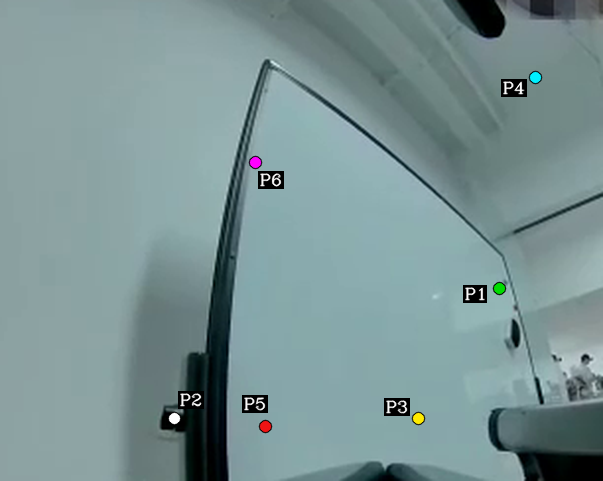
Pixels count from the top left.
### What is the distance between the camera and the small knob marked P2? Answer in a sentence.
From where the picture was taken, the small knob marked P2 is about 190 mm away.

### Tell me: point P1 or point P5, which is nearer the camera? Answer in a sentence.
Between point P1 and point P5, the one that comes first in depth is point P5.

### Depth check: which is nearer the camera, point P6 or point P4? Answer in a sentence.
The nearer to the camera, of point P6 and point P4, is point P6.

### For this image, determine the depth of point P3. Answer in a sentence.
The distance from the camera to point P3 is 341 mm.

